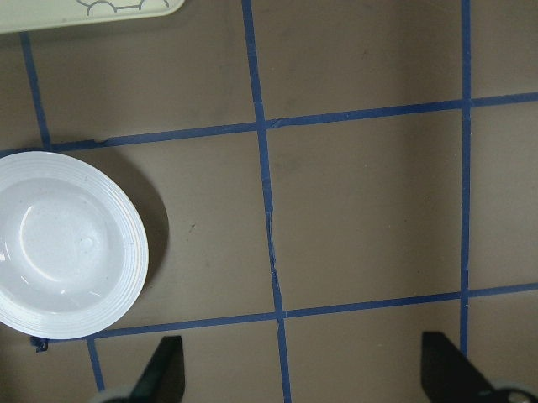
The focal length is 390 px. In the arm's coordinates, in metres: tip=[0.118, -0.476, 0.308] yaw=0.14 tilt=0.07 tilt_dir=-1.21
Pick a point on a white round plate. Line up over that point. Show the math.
White round plate: at (60, 243)
Where the gripper would land: (277, 209)
Error right in the image ~ -0.258 m
Error up in the image ~ -0.034 m
Image right, in the arm's axes = (cos(yaw), sin(yaw)) = (cos(0.14), sin(0.14)) = (0.990, 0.140)
Image up, in the arm's axes = (-sin(yaw), cos(yaw)) = (-0.140, 0.990)
Move = error right * image right + error up * image up = -0.258 * (0.990, 0.140) + (-0.034) * (-0.140, 0.990) = (-0.251, -0.070) m
Target = tip + move = (0.118, -0.476) + (-0.251, -0.070) = (-0.133, -0.546) m
Distance to move = sqrt((-0.251)**2 + (-0.070)**2) = 0.261 m
Lined up to begin with (within 0.02 m)? 0.261 >= 0.02, so no
